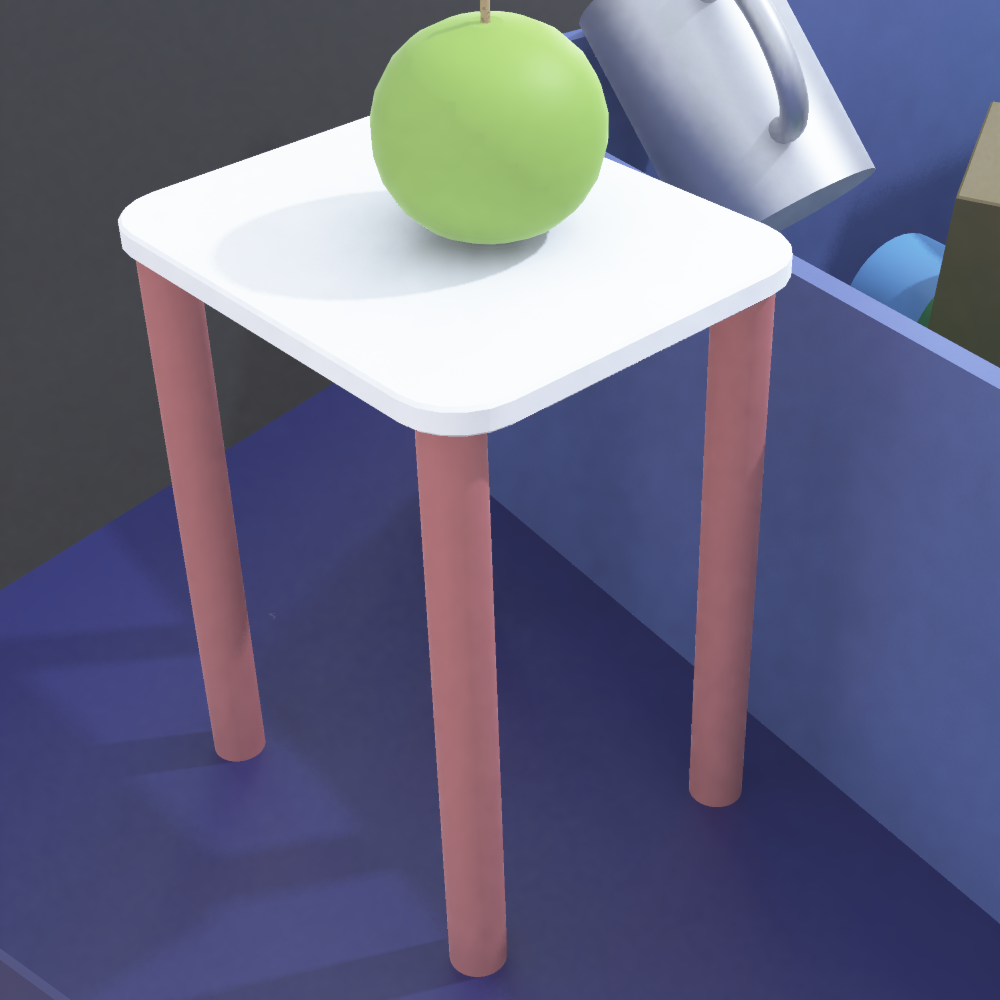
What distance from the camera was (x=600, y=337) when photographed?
42.2 centimetres

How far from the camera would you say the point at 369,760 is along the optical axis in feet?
1.929

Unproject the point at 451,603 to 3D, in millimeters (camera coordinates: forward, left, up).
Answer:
(433, 12, -25)

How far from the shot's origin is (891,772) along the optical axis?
54.3cm

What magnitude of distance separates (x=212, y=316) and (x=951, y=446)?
1.903 feet

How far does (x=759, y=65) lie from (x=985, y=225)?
0.320ft

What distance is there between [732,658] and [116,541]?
0.277 m

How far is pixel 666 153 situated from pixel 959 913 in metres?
0.283

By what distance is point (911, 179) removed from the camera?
0.804 meters

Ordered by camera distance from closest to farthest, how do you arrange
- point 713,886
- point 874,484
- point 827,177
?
1. point 874,484
2. point 713,886
3. point 827,177

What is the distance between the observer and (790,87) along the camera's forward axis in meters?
0.587

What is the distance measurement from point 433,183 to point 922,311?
1.135 ft

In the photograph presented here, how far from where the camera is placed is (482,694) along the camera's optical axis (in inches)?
17.80

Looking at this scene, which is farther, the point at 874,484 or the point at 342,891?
the point at 342,891

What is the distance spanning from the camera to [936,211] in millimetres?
825

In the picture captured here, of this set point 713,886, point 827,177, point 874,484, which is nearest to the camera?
point 874,484

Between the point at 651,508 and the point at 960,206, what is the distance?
6.01 inches

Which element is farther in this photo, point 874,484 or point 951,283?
point 951,283

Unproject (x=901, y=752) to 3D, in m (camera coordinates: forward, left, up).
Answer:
(0.535, -0.122, -0.077)

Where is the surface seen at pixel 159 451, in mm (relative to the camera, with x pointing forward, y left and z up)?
(973, 188, 27)

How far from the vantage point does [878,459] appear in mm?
497

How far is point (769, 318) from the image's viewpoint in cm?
46.8
